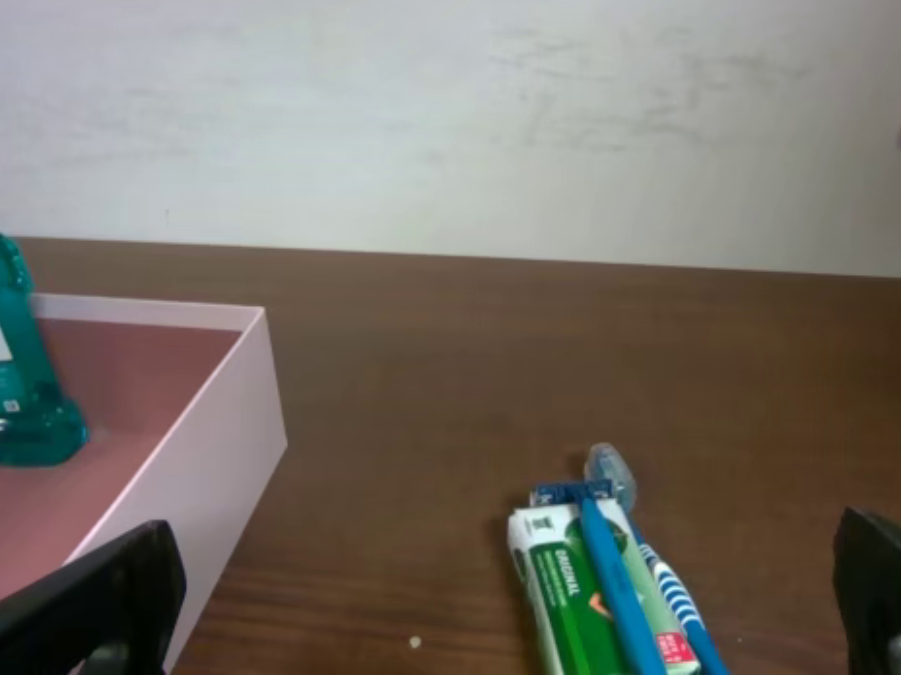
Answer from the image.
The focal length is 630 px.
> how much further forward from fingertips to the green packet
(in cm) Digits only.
10.0
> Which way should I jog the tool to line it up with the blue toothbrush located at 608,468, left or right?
right
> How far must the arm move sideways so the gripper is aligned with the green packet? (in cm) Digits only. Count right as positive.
3.4
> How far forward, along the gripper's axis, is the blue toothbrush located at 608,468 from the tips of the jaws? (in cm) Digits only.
19.6
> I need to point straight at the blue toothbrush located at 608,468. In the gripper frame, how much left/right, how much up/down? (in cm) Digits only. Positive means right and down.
(6.4, 13.3)
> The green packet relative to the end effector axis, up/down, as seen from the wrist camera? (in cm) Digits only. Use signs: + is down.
13.6
